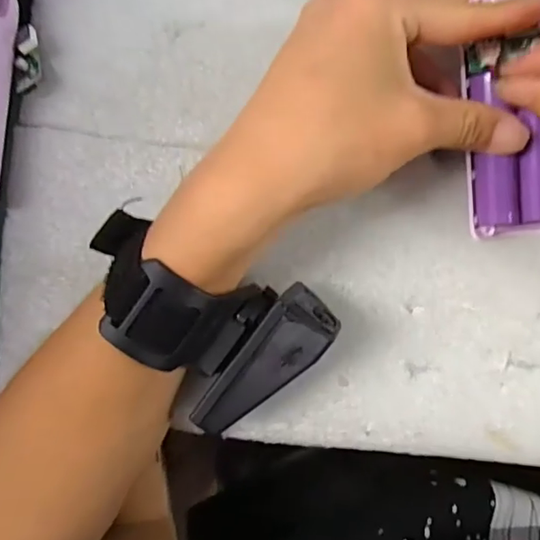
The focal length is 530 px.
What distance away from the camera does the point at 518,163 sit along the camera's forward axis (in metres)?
0.221

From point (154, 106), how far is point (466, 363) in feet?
0.634

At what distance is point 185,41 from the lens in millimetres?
254

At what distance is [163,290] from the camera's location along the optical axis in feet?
0.635

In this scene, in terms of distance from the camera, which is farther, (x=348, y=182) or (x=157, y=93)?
(x=157, y=93)

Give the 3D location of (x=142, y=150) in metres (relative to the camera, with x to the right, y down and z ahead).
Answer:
(-0.063, -0.060, 0.260)

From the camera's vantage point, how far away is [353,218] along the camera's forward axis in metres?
0.249

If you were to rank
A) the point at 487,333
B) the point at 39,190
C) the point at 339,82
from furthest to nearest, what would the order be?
the point at 39,190, the point at 487,333, the point at 339,82

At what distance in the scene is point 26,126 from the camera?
10.48 inches

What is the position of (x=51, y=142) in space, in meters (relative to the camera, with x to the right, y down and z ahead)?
(-0.108, -0.064, 0.263)

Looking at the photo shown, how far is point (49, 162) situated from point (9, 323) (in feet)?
0.272

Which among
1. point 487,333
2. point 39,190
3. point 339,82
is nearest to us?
point 339,82

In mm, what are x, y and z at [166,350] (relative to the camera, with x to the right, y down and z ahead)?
(-38, 29, 201)

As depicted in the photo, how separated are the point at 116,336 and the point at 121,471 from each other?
0.224 feet

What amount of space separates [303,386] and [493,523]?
0.138 m

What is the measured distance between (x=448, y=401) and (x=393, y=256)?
7.1 cm

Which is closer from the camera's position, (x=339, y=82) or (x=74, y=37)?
(x=339, y=82)

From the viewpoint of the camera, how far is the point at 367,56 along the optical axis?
0.582 feet

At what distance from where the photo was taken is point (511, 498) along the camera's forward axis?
30.1cm

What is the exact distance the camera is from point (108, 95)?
0.259 metres

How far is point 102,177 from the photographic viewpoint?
26.1 centimetres

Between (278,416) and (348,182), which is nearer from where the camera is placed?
(348,182)

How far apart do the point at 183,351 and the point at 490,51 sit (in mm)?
175
